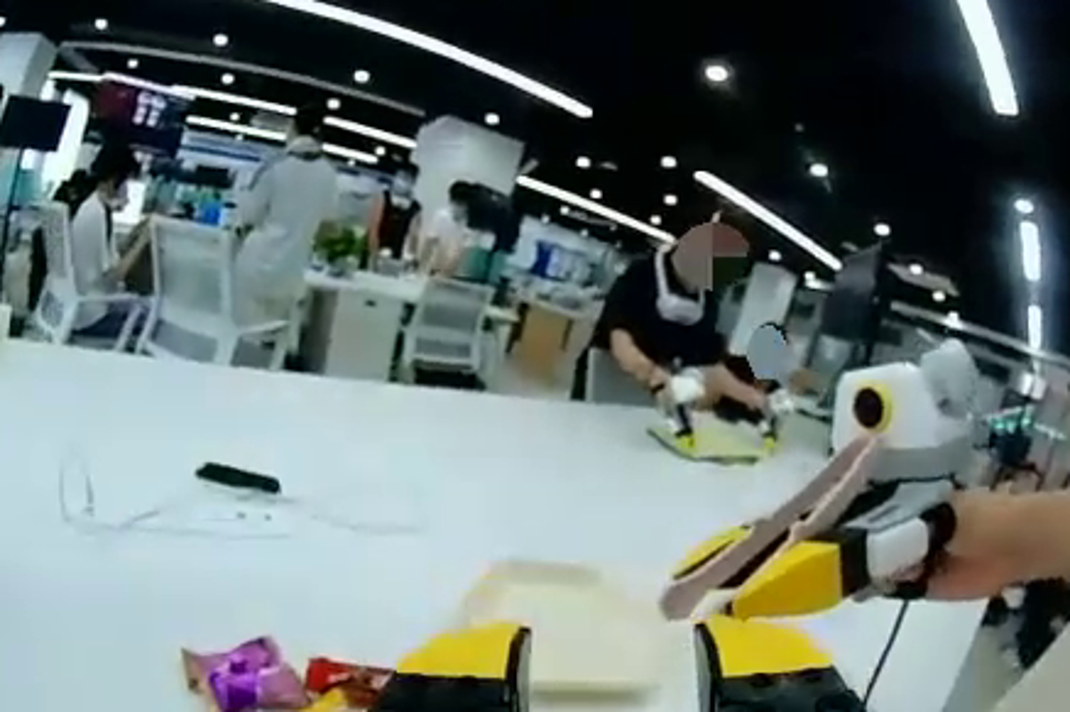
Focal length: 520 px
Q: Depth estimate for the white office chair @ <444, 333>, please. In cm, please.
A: 305.9 centimetres
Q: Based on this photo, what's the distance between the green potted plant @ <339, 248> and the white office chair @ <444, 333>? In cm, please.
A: 88.7 centimetres
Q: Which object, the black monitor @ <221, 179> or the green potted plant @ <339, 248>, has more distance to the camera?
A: the black monitor
